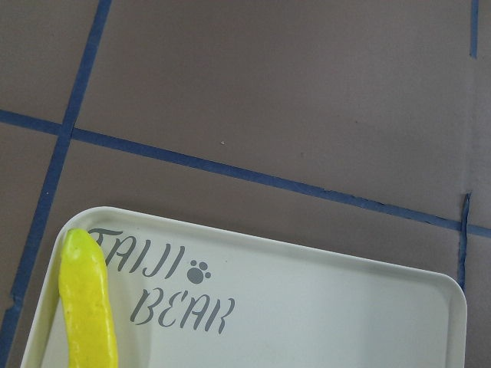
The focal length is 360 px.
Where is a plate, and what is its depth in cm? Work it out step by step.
Location: (307, 307)
Edge pixels: (43, 287), (459, 287)
Span in the image = 459 - 43 = 416 px
Real span ≈ 37.6 cm
Distance from the camera = focal length * real span / span in the image = 360 * 37.6 / 416 = 32.5 cm
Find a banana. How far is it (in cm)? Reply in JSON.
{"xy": [88, 307], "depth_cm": 24.4}
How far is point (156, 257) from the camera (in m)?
0.293
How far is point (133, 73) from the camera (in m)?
0.313
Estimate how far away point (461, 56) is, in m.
0.419
